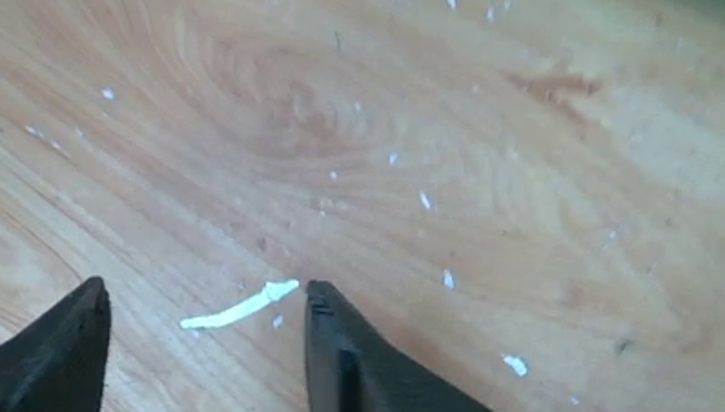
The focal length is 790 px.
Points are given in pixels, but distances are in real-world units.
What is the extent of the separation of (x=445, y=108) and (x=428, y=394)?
129mm

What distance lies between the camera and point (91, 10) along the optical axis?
22.5 cm

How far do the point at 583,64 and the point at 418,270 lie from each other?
0.223 ft

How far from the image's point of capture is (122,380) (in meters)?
0.209

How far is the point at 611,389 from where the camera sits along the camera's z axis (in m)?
0.200

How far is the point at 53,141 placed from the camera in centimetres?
22.0

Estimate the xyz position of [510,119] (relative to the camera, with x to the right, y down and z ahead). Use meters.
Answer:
(0.037, -0.022, 0.211)

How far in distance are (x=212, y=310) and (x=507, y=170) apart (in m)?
0.086

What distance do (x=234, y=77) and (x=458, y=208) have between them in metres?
0.071

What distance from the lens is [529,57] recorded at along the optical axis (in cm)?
21.3

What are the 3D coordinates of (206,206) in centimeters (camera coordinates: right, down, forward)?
(-4.4, 0.0, 21.4)

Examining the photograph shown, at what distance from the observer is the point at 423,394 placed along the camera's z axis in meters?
0.093

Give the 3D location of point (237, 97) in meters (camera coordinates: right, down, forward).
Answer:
(-0.035, -0.030, 0.218)

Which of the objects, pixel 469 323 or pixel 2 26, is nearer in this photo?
pixel 469 323

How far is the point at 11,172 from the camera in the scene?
220 mm

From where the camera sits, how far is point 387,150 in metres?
0.212

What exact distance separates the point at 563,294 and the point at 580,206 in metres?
0.022

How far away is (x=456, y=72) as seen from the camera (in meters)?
0.214

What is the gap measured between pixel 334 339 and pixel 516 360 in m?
0.102
